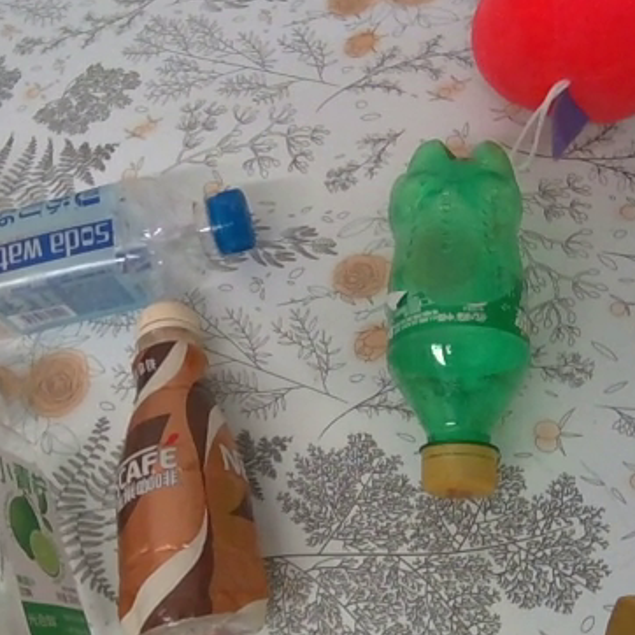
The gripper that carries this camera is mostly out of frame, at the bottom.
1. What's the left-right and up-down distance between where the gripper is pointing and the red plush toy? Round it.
14 centimetres to the right, then 8 centimetres up.
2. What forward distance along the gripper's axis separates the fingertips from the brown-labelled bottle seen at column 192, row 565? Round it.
13 centimetres.
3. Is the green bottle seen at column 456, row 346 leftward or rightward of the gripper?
Right.
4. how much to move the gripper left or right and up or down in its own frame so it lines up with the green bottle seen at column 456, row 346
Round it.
6 centimetres to the right, then 4 centimetres down.
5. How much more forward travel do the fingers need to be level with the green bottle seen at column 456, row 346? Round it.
19 centimetres.
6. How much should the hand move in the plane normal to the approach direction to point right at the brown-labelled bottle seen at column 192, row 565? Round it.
4 centimetres to the left, then 11 centimetres down.
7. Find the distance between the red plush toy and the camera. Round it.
29 centimetres.
